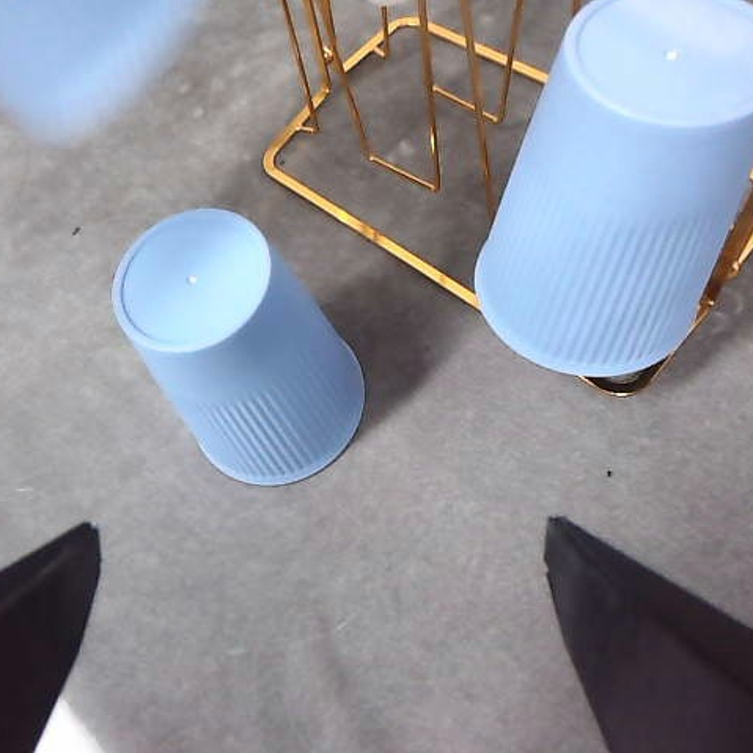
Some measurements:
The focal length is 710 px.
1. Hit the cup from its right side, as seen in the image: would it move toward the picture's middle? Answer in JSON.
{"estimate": "no"}
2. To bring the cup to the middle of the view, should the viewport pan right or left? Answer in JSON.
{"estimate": "left"}
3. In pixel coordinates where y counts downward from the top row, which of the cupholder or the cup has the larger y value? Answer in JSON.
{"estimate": "the cup"}
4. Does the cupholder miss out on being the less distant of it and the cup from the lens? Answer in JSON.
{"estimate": "yes"}
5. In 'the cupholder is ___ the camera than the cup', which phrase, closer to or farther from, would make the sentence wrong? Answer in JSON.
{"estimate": "closer to"}
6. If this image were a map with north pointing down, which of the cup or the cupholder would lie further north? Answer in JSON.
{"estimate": "the cup"}
